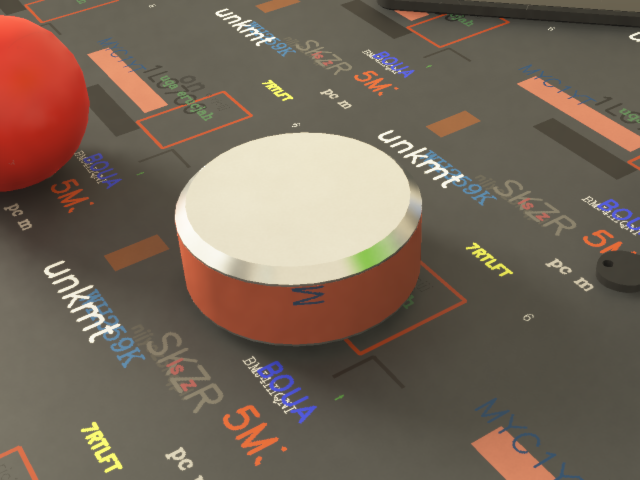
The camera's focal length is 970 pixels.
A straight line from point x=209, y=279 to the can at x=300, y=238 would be 0.032 m long.
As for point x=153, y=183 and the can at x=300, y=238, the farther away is point x=153, y=183.
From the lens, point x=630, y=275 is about 0.340 m away.
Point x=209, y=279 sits 0.316 m from the camera.
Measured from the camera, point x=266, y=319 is 0.314 m away.
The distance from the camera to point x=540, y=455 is 0.286 m.
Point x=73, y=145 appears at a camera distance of 0.390 m.
